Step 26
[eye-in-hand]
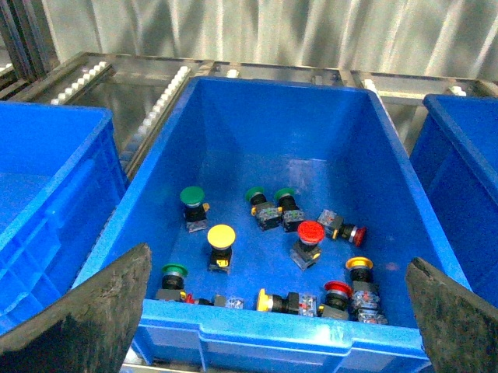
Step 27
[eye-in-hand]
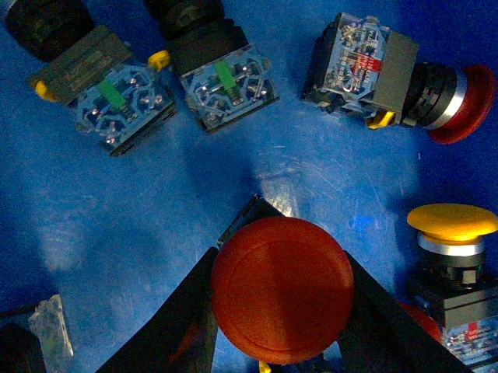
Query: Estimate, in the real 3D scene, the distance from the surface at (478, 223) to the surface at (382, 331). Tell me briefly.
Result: It's about 105 mm.
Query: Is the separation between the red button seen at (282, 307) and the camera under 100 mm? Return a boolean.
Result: True
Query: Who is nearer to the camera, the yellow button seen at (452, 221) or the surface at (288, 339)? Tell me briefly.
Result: It looks like the surface at (288, 339) is nearer.
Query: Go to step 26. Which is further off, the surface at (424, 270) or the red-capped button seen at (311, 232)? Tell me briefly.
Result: My answer is the red-capped button seen at (311, 232).
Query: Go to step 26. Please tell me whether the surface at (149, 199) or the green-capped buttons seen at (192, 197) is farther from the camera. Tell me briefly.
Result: That would be the green-capped buttons seen at (192, 197).
